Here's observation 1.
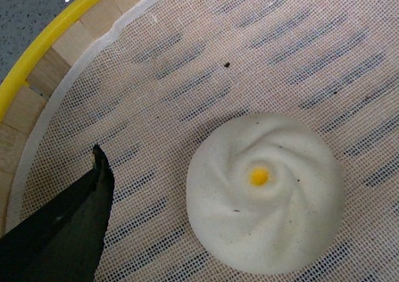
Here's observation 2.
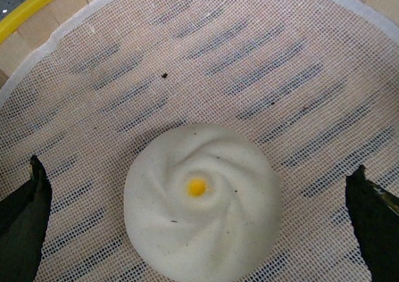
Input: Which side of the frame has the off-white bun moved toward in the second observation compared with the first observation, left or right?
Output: left
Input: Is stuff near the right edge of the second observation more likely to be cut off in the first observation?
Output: yes
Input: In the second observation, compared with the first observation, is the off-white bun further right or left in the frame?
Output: left
